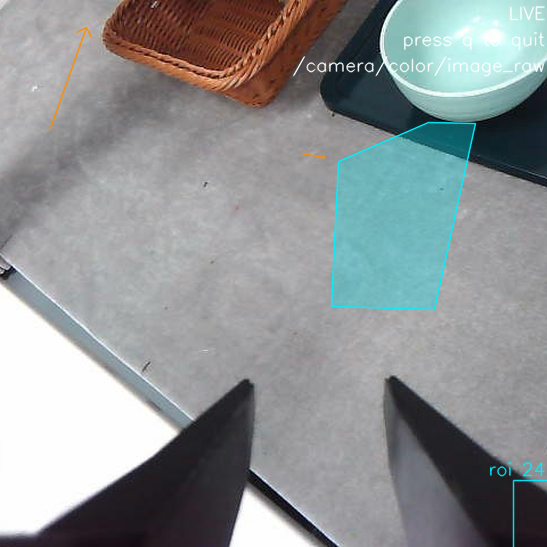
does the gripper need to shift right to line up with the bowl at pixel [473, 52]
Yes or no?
Yes
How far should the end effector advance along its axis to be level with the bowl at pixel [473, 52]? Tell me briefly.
31.5 centimeters forward.
